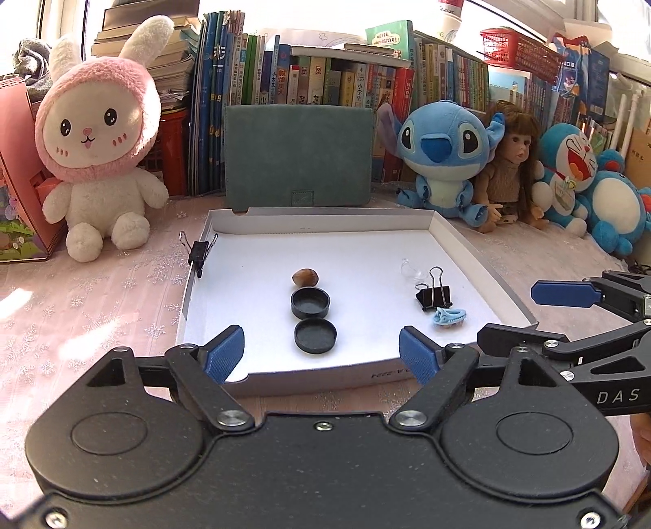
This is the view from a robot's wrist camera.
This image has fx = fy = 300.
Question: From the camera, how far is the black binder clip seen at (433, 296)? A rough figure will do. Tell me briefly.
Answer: 279mm from the camera.

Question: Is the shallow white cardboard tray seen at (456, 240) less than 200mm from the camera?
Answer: no

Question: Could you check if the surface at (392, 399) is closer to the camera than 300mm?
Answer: yes

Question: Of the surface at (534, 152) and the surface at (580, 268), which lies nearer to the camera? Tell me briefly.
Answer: Should be the surface at (580, 268).

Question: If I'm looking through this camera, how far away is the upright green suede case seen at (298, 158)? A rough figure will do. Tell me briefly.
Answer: Around 407mm.

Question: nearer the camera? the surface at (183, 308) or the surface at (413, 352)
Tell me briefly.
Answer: It's the surface at (413, 352).

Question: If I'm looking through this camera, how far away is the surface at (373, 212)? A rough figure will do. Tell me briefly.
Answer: Around 386mm.

